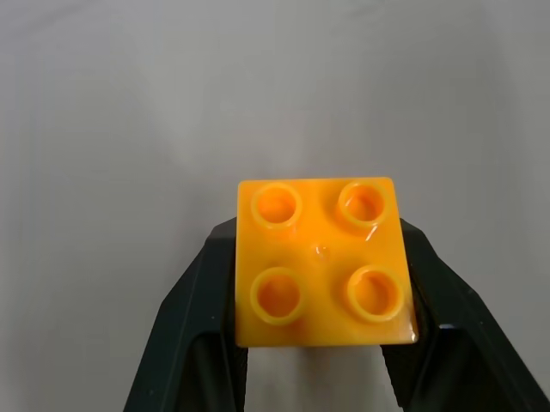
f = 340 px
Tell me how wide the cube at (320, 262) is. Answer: I'd say 3.4 centimeters.
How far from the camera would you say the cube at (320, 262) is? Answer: It's 6.7 centimeters away.
